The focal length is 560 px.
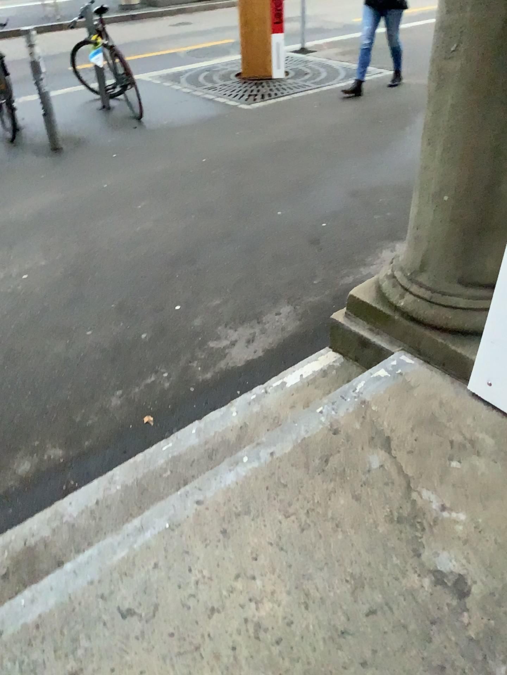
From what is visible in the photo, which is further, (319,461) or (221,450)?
(221,450)

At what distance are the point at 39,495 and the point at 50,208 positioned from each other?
8.56 ft

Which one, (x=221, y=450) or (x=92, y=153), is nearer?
(x=221, y=450)

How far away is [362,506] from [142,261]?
2094mm

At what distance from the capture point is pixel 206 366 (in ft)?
7.70

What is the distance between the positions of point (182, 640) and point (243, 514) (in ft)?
1.14

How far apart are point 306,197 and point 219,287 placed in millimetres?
1267

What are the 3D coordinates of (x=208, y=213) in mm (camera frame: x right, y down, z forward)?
(-289, -771, 3682)

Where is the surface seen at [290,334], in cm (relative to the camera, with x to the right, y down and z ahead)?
(17, 2, 250)

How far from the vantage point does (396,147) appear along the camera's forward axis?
14.9ft

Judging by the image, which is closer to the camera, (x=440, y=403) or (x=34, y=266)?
(x=440, y=403)

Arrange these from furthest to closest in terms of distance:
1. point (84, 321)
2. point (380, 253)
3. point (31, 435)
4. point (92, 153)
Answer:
1. point (92, 153)
2. point (380, 253)
3. point (84, 321)
4. point (31, 435)

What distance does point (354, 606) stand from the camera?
128 cm

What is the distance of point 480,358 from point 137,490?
1.16 metres

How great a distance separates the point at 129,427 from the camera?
2.06m

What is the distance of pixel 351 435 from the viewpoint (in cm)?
171

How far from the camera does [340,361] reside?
2230 millimetres

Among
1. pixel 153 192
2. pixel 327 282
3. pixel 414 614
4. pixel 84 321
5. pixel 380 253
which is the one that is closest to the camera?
pixel 414 614

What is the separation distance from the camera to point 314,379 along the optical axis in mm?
2156

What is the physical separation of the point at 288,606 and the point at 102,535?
634 mm

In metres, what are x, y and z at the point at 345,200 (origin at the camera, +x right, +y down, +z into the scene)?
(0.62, -0.87, 3.73)

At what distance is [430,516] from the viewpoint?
145cm

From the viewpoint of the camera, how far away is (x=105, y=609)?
131 centimetres
